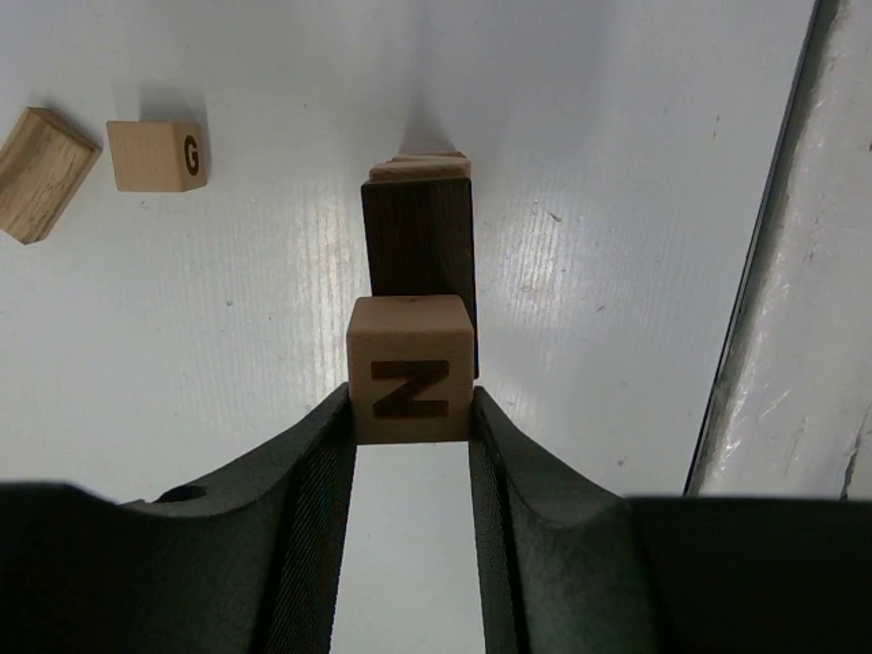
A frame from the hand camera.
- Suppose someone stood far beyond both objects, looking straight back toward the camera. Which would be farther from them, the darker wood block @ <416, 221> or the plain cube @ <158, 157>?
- The darker wood block
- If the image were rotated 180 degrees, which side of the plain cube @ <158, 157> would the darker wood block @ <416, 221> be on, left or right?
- Left
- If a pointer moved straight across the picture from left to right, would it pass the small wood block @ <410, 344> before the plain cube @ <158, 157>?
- No
